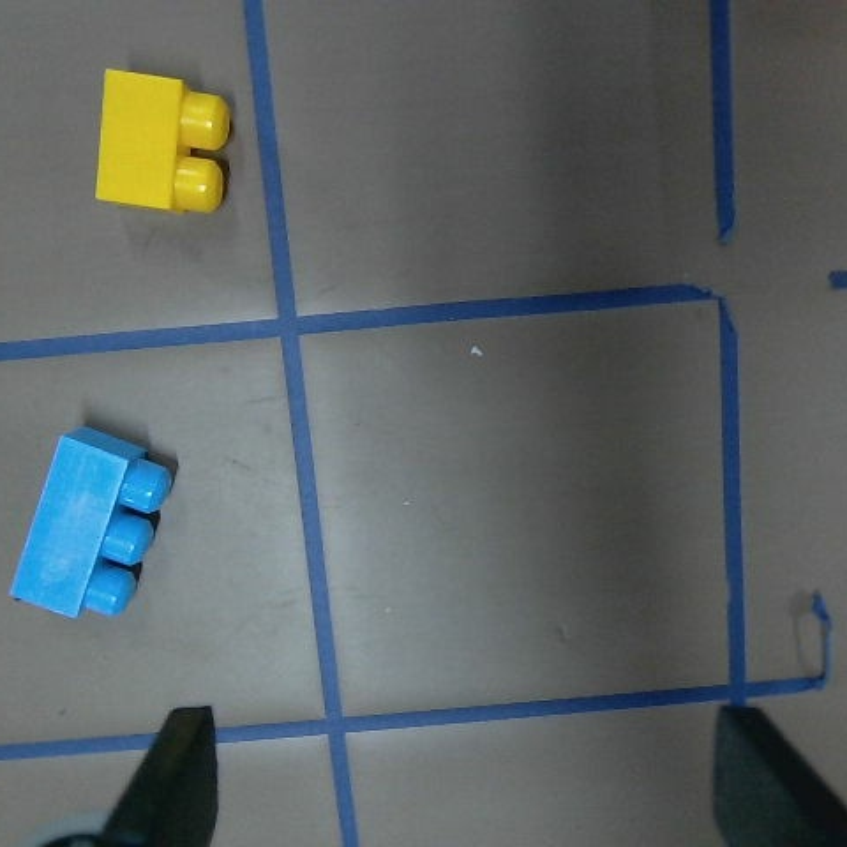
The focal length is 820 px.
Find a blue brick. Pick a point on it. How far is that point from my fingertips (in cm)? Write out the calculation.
Where the fingertips would meet: at (470, 720), depth ≈ 16.0 cm
Blue brick: at (90, 530), depth ≈ 43.2 cm
Ahead = object depth - fingertip depth = 43.2 - 16.0 = 27.2 cm
Right of the fingertips ≈ -17.9 cm
Down from the fingertips ≈ -0.3 cm
Total distance = √(ahead² + right² + down²) = √(27.2² + (-17.9)² + (-0.3)²) = 32.6 cm
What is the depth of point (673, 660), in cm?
48.1
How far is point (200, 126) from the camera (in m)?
0.405
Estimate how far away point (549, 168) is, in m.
0.434
